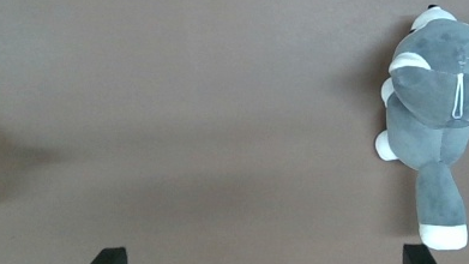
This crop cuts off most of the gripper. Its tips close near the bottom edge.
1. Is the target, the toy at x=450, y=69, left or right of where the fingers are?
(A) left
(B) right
(B) right
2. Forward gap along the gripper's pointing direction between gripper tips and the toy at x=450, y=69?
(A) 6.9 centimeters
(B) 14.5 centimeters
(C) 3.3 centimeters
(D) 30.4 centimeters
(D) 30.4 centimeters
